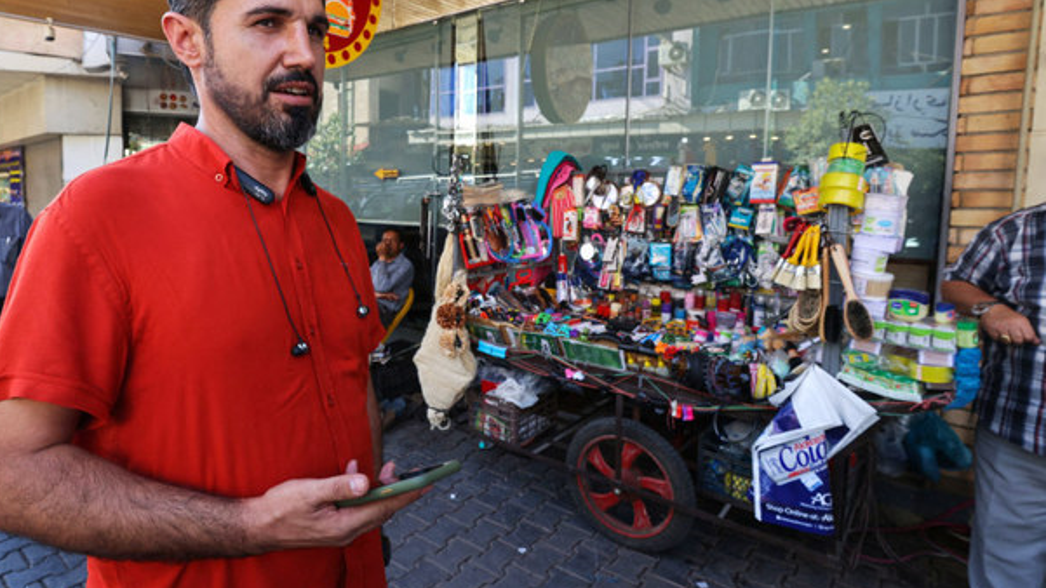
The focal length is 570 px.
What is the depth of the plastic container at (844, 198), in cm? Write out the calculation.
Edge pixels: (818, 196), (864, 201)
Actual size ≈ 22.9 cm
Size in the image = √((864 − 818)² + (201 − 196)²) = 46 px
Depth = focal length × actual size ÷ size in the image = 570 × 22.9 ÷ 46 = 283.8 cm
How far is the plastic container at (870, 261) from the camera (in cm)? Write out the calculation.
Edge pixels: (851, 259), (888, 259)
Actual size ≈ 18.9 cm
Size in the image = 888 − 851 = 37 px
Depth = focal length × actual size ÷ size in the image = 570 × 18.9 ÷ 37 = 291.2 cm
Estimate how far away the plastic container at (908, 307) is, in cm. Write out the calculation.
Edge pixels: (887, 305), (930, 305)
Actual size ≈ 21.2 cm
Size in the image = 930 − 887 = 43 px
Depth = focal length × actual size ÷ size in the image = 570 × 21.2 ÷ 43 = 281.0 cm
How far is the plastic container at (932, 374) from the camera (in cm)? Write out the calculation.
Edge pixels: (915, 372), (953, 375)
Actual size ≈ 17.9 cm
Size in the image = √((953 − 915)² + (375 − 372)²) = 38 px
Depth = focal length × actual size ÷ size in the image = 570 × 17.9 ÷ 38 = 268.5 cm
